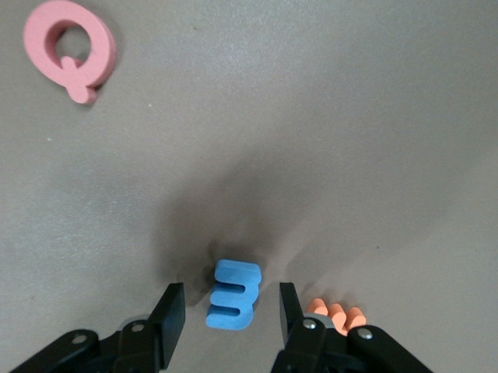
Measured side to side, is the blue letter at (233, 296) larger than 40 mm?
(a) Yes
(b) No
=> b
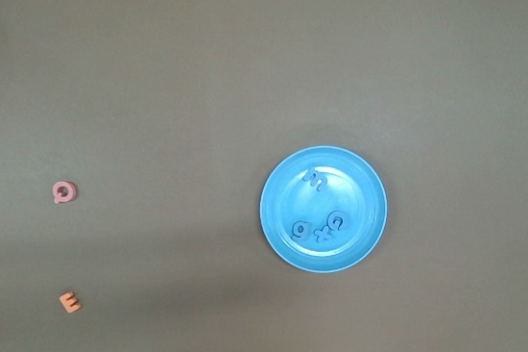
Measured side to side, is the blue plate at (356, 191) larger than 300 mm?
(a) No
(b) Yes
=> a
